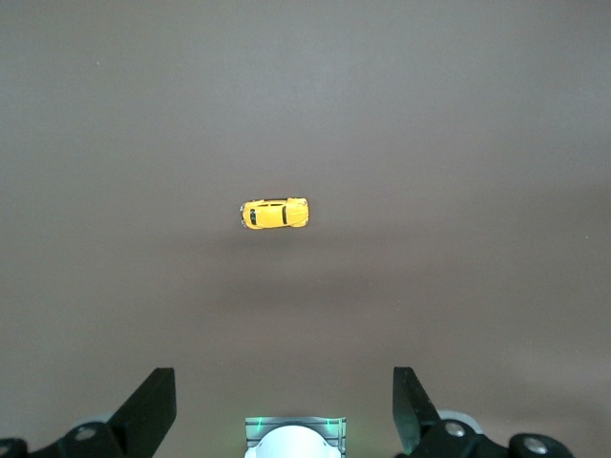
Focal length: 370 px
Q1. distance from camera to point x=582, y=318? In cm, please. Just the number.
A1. 66.9

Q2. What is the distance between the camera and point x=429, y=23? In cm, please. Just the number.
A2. 54.7

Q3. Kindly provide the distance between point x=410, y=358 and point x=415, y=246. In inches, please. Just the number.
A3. 8.5

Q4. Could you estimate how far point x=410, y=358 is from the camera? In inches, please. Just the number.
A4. 26.9

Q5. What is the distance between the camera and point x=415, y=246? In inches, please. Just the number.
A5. 24.9

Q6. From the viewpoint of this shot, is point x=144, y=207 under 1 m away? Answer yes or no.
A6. Yes

